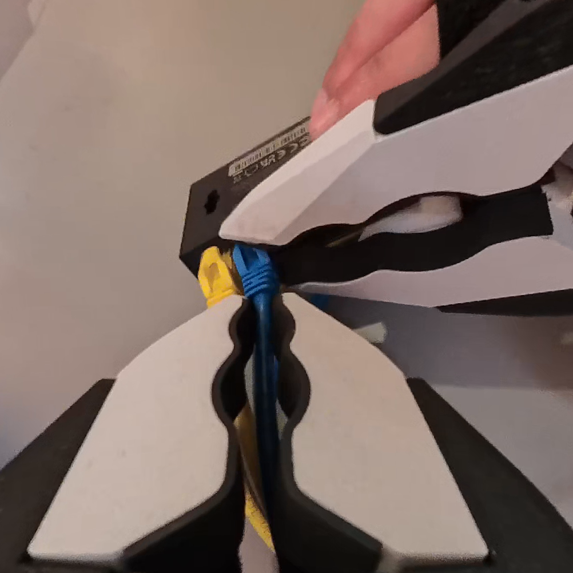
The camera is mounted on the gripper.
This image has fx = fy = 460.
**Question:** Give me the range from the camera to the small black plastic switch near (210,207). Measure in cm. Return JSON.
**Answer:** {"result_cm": 17.7}

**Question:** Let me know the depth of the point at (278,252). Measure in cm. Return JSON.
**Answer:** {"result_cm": 15.9}

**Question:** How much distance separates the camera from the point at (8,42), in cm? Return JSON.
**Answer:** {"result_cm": 32.4}

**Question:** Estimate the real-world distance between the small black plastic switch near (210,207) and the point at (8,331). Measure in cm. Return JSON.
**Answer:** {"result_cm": 15.6}

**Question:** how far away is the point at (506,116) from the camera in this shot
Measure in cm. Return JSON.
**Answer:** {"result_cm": 10.3}

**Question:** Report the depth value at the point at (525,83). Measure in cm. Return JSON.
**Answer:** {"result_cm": 9.8}

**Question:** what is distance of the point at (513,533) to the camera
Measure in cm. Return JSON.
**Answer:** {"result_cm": 6.4}

